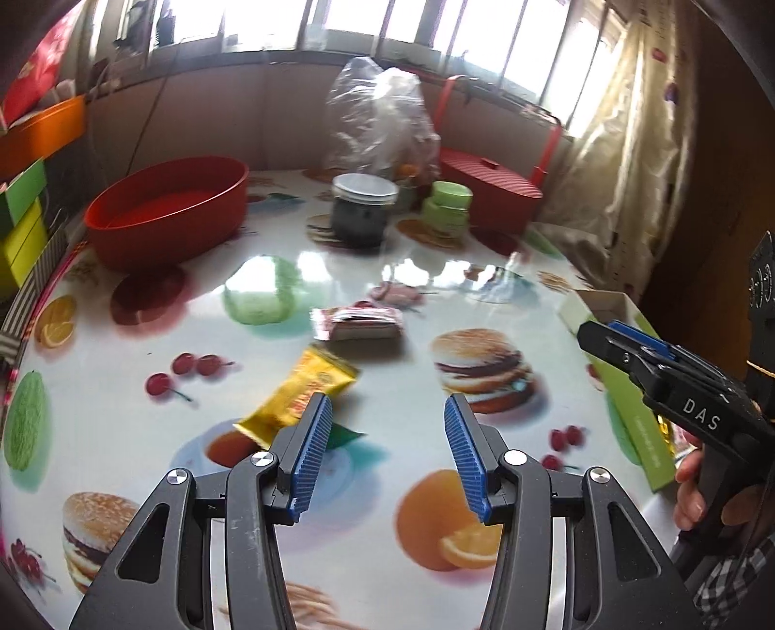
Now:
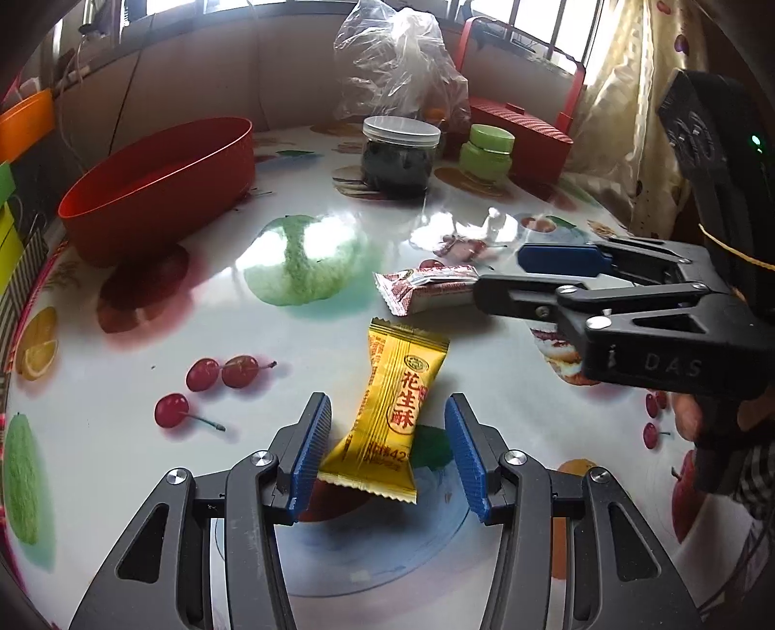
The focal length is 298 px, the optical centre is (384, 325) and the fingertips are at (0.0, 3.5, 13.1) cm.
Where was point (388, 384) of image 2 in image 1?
[298, 384]
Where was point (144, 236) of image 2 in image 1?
[152, 255]
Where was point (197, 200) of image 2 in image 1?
[197, 234]
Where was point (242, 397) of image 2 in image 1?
[207, 382]
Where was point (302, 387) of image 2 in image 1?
[249, 381]
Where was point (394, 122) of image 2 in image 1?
[362, 180]
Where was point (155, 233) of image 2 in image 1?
[162, 255]
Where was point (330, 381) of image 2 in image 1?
[268, 379]
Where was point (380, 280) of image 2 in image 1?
[316, 313]
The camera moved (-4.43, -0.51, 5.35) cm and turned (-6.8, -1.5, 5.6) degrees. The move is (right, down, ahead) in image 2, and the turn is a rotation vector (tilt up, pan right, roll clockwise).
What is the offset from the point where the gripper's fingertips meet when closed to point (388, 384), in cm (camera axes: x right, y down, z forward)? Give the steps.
Match in image 1: (298, 384)
Lens distortion: small
Without the rotation = (298, 384) rotated by (6.8, 1.5, -5.6) degrees = (312, 355)
Parallax in x = 312 - 388 = -76 px
Pixels from centre = 312 - 384 = -72 px
Depth = (focal length * move right - pixels from centre * move ahead) / parallax = (298 * (-4.43) - (-72) * 5.35) / (-76) = (-1320.14 - (-385.2)) / (-76) = -934.94 / (-76) = 12.3 cm
Right of the camera = (x - centre x) * depth / focal length = (388 - 384) * 12.3 / 298 = 0.2 cm
Down from the camera = (y - centre y) * depth / focal length = (384 - 325) * 12.3 / 298 = 2.4 cm
Offset = (right, down, depth) - fingertips = (0.2, 2.4, 12.3) - (0.0, 3.5, 13.1) = (0.2, -1.1, -0.8) cm
If I closed now, would that point be between the fingertips? maybe
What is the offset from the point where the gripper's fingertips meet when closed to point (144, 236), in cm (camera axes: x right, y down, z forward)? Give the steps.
Match in image 1: (152, 255)
Lens distortion: too large to triangulate
Depth: about 15.5 cm
Right of the camera: about -17.3 cm
Down from the camera: about -6.4 cm
Offset = (right, down, depth) - fingertips = (-17.3, -6.4, 15.5) - (0.0, 3.5, 13.1) = (-17.3, -9.9, 2.4) cm
If I closed now, would that point be between the fingertips? no
